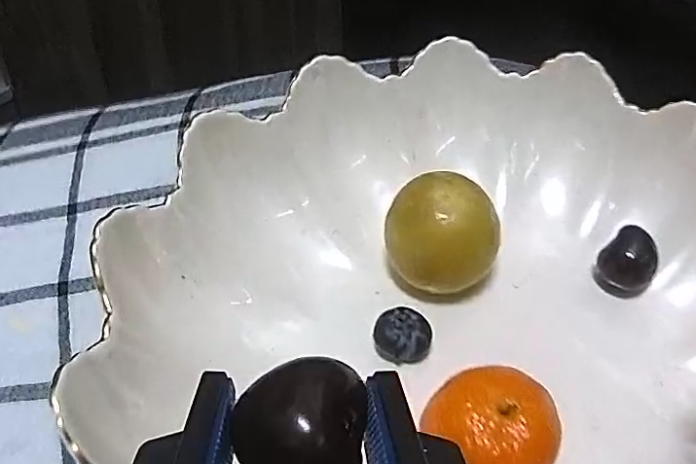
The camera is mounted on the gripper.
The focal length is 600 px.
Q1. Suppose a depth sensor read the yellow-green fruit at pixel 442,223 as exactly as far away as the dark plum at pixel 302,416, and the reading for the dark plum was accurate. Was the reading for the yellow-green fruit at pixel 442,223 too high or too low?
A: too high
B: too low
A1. B

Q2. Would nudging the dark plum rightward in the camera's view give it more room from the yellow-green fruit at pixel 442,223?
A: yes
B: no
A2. B

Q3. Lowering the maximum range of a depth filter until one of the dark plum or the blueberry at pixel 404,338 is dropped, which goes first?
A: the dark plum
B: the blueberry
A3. B

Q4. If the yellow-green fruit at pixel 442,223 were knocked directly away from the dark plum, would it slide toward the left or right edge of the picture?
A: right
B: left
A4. A

